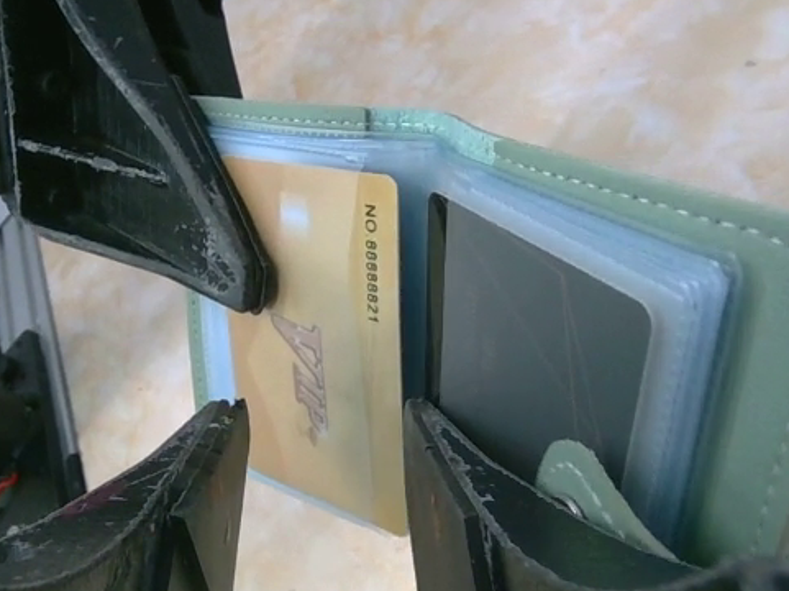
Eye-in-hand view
Would pulling the thin credit card at 540,334 toward the tan credit card at 317,347 mean dragging it to the right in the image?

no

In a horizontally flipped copy of this photo, is the tan credit card at 317,347 to the left or right of the thin credit card at 540,334?

right

Within the frame, could more equal-width items be lined up side by side to the left of the card holder at 742,527 than to its right?

yes

